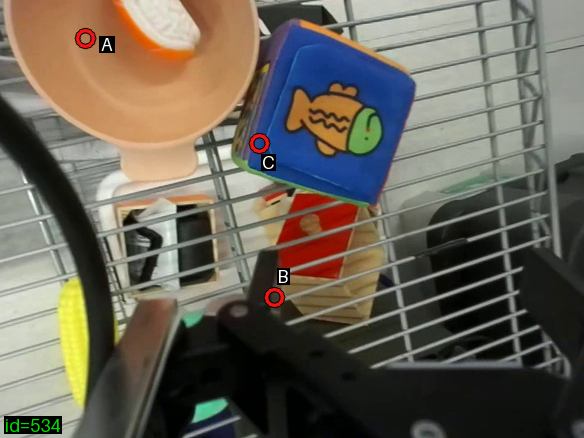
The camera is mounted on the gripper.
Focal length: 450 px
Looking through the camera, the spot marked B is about 5.1 in away.
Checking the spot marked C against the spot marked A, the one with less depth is the spot marked C.
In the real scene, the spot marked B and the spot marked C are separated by 4.6 in, point to point.
